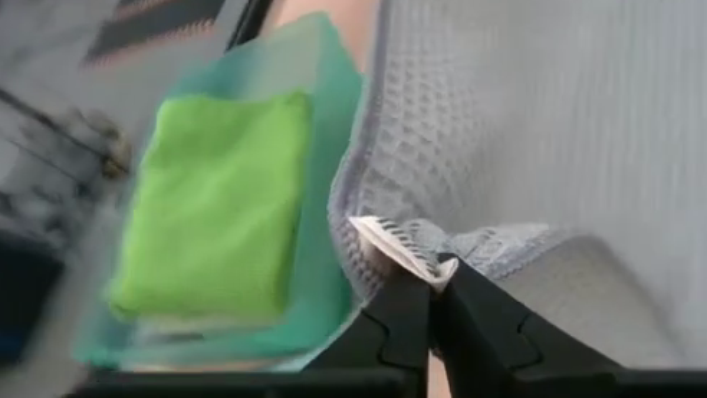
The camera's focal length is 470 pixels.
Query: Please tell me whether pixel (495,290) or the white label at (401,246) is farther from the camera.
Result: That's the white label at (401,246).
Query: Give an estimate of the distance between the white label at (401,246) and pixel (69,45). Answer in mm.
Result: I get 4384 mm.
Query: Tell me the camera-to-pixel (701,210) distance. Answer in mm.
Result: Pixel (701,210) sits about 215 mm away.
